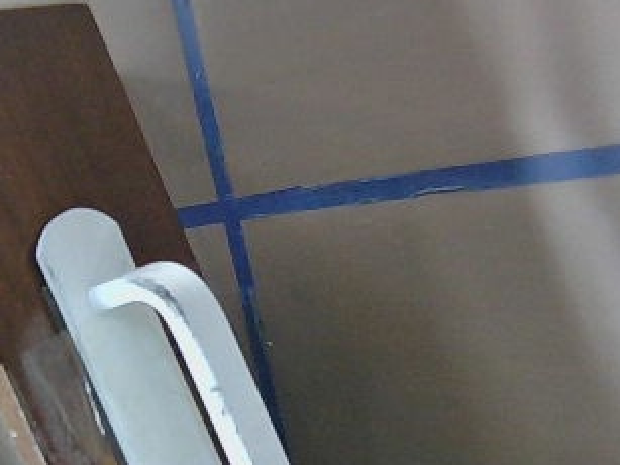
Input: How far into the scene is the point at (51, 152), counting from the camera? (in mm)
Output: About 250 millimetres
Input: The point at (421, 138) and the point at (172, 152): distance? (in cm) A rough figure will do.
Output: About 12 centimetres
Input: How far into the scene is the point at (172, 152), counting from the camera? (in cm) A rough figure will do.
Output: About 42 centimetres
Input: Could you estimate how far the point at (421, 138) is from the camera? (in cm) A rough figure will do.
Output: About 35 centimetres
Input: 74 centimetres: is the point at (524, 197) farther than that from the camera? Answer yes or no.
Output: No
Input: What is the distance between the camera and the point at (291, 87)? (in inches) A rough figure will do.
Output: About 15 inches
